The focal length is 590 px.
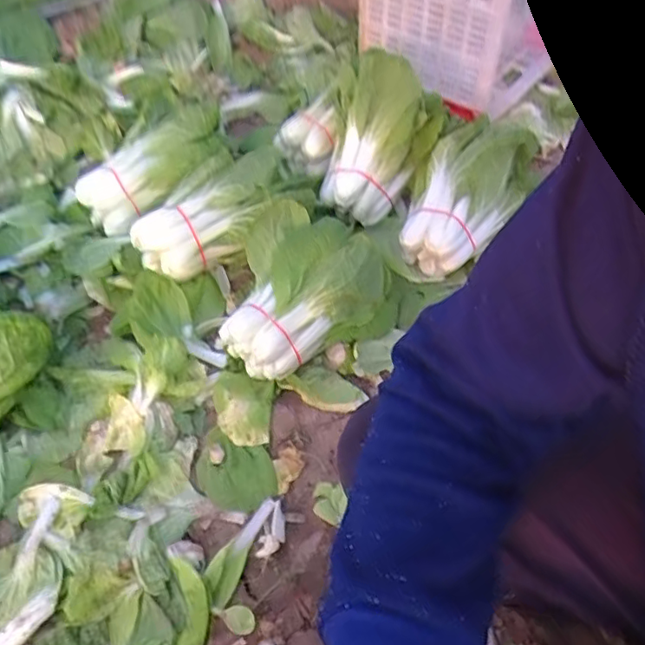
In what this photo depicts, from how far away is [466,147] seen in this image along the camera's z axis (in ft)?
3.01

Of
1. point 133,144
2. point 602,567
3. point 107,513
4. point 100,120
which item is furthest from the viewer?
point 100,120

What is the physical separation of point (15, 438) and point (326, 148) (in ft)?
2.24

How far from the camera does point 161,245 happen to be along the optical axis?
0.89 m

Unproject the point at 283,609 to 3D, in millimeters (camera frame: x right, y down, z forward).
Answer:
(-44, 328, 672)

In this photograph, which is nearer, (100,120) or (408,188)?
(408,188)

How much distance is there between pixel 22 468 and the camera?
764mm

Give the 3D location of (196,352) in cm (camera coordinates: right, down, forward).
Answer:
(-18.5, 4.4, 86.4)

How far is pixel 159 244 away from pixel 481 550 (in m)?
0.71

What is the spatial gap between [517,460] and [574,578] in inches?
7.46

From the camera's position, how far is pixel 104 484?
0.74m

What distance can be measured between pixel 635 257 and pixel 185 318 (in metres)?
0.71

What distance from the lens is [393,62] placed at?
37.87 inches

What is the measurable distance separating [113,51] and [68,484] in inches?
34.99

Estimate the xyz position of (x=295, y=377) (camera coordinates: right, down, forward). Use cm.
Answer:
(-3.8, 7.7, 82.4)

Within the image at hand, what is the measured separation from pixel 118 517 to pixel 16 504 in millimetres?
136

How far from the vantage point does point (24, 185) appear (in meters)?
1.08

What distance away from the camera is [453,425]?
0.34m

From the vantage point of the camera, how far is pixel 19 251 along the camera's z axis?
1000mm

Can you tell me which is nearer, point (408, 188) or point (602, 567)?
point (602, 567)

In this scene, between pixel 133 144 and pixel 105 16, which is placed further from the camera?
pixel 105 16

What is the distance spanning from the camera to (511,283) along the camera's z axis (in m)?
0.33

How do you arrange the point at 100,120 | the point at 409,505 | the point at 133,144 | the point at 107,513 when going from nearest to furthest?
the point at 409,505 → the point at 107,513 → the point at 133,144 → the point at 100,120
